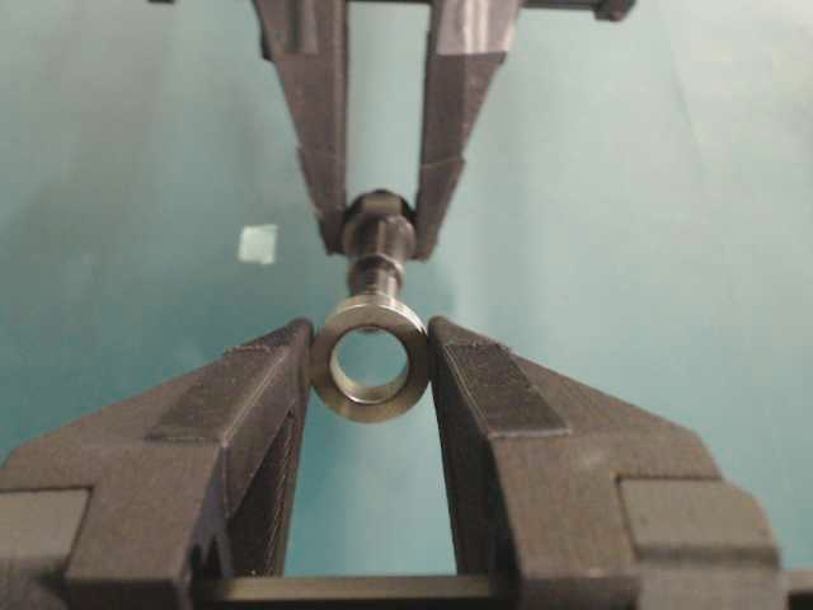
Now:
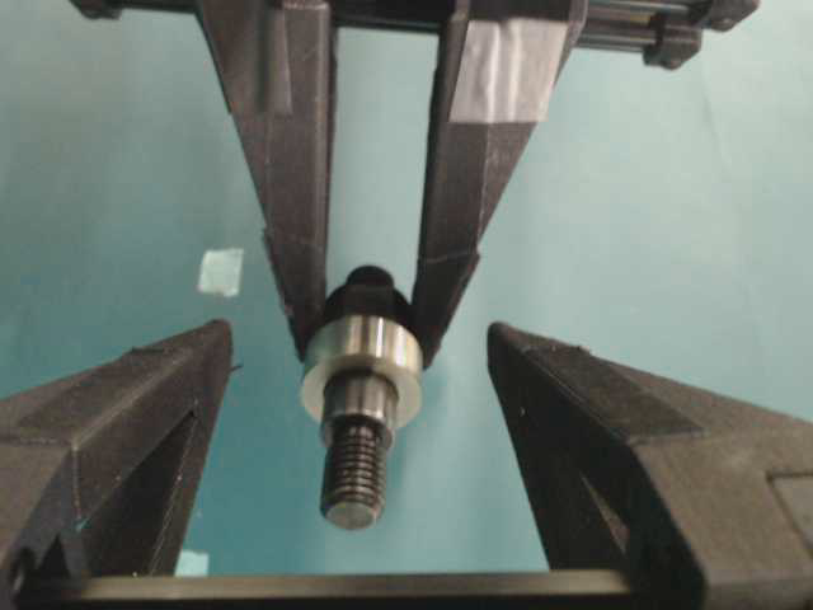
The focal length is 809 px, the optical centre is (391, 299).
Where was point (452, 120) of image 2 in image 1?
[439, 52]
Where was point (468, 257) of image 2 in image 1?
[454, 163]
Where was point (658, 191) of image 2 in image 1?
[631, 157]
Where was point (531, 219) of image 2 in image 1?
[520, 181]
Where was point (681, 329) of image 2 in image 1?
[654, 268]
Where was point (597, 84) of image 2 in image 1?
[574, 73]
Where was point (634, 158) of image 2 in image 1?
[609, 131]
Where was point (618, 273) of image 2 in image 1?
[597, 224]
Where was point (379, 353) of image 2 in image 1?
moved
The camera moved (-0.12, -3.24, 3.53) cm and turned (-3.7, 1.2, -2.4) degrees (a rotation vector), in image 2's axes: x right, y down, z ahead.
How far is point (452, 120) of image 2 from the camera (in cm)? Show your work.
Match in image 1: (439, 52)
Lens distortion: small
Corrected for the turn = (439, 52) rotated by (3.7, -1.2, 2.4) degrees = (435, -4)
Disparity in y = -4 - 120 = -124 px
Pixels from centre = -4 - 299 = -303 px
Depth = (focal length * move down - pixels from centre * move ahead) / disparity = (809 * (-3.24) - (-303) * 3.53) / (-124) = (-2621.16 - (-1069.59)) / (-124) = -1551.57 / (-124) = 12.5 cm
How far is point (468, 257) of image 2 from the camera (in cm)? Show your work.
Match in image 1: (454, 163)
Lens distortion: small
Corrected for the turn = (454, 163) rotated by (3.7, -1.2, 2.4) degrees = (444, 111)
Disparity in y = 111 - 257 = -146 px
Pixels from centre = 111 - 299 = -188 px
Depth = (focal length * move down - pixels from centre * move ahead) / disparity = (809 * (-3.24) - (-188) * 3.53) / (-146) = (-2621.16 - (-663.64)) / (-146) = -1957.52 / (-146) = 13.4 cm
